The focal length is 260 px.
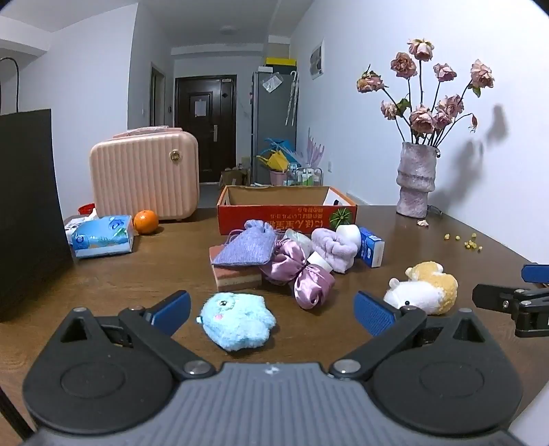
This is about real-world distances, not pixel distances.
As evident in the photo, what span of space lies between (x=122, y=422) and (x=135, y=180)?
0.67 m

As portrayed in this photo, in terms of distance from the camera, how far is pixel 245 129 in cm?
465.6

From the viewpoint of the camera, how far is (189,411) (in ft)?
0.13

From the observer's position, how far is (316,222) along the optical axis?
593 mm

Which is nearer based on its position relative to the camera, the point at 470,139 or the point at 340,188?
the point at 470,139

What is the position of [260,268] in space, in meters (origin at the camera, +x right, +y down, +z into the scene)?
(-0.019, 0.059, 0.384)

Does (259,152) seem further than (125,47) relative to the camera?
Yes

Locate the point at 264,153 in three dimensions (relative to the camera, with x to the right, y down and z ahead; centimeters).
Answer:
(-9.9, -90.3, 296.2)

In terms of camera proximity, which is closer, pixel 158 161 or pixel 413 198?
pixel 158 161

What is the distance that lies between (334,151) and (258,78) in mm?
1621

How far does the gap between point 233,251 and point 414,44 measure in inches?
27.59

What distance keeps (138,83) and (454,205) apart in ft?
10.86

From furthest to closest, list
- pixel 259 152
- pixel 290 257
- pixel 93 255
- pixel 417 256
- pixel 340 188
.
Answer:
pixel 259 152 → pixel 340 188 → pixel 417 256 → pixel 93 255 → pixel 290 257

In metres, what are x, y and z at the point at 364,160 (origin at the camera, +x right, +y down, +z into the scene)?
(0.569, -0.433, 1.497)

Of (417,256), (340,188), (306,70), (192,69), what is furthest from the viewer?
(192,69)

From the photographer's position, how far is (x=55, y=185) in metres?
0.38

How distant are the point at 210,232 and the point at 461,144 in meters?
0.89

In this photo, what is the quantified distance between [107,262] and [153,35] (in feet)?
12.35

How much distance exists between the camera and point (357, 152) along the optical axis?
5.180ft

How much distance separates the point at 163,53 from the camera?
3.16 m

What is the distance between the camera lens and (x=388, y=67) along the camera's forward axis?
1058 mm

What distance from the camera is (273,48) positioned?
318.8 centimetres

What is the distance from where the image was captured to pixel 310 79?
236.5 cm
